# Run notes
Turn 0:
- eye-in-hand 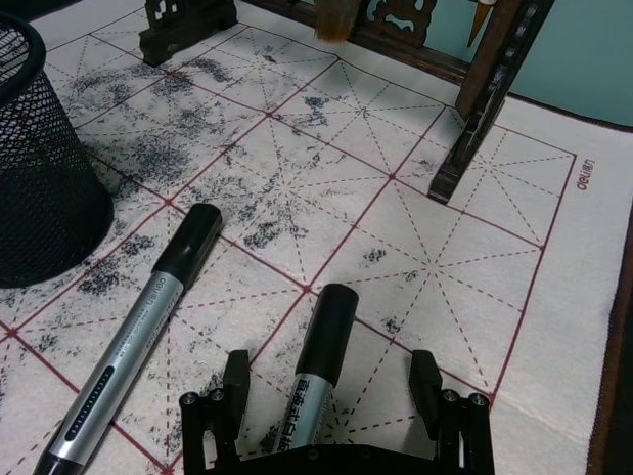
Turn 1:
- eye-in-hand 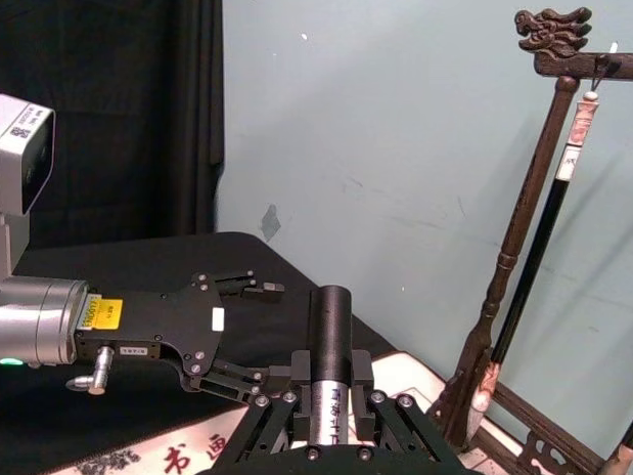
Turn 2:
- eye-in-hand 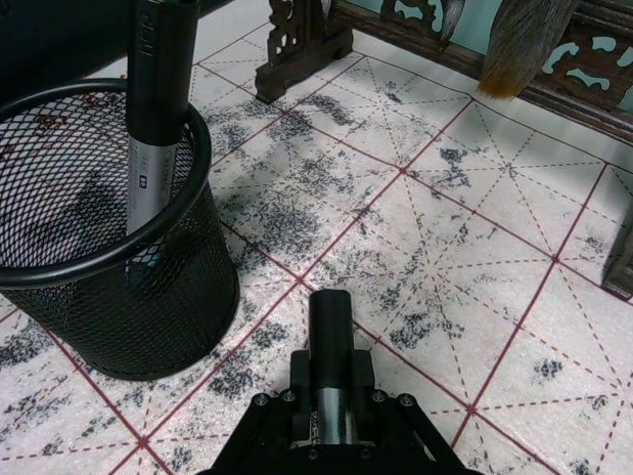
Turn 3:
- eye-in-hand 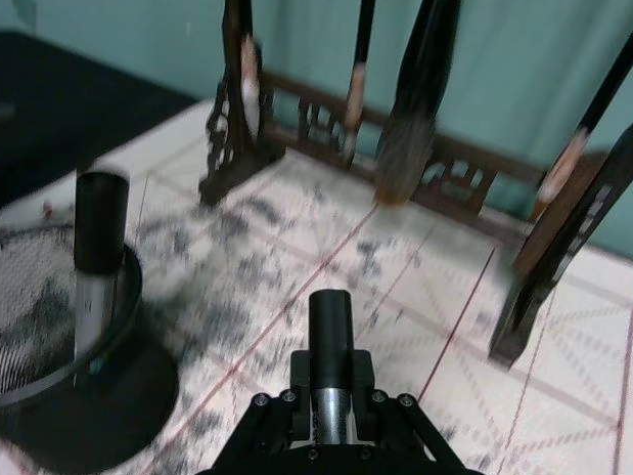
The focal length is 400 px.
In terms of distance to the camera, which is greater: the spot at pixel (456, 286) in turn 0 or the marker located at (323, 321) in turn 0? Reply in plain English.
The farther one is the spot at pixel (456, 286) in turn 0.
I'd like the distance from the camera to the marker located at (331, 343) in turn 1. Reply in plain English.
0.162 m or so.
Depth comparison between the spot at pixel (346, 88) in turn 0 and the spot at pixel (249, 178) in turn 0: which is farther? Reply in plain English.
The spot at pixel (346, 88) in turn 0, I'd say.
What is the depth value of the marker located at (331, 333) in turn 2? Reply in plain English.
Somewhere near 0.156 m.
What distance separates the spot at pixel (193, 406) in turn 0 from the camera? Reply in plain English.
Approximately 0.129 m.
